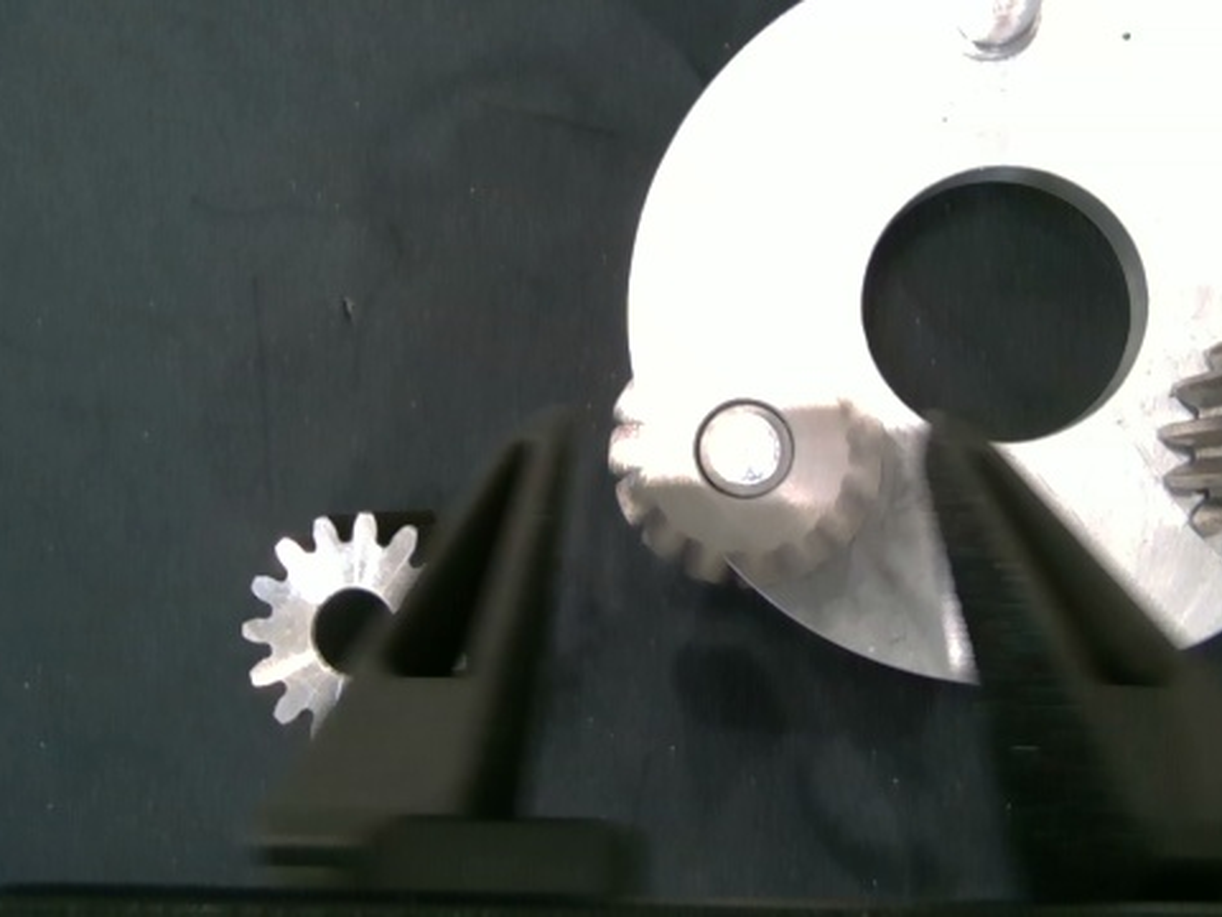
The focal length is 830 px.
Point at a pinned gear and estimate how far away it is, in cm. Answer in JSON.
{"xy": [737, 485], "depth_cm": 12.2}
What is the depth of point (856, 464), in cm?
12.3
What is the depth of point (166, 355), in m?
0.178
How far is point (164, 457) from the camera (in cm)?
17.7
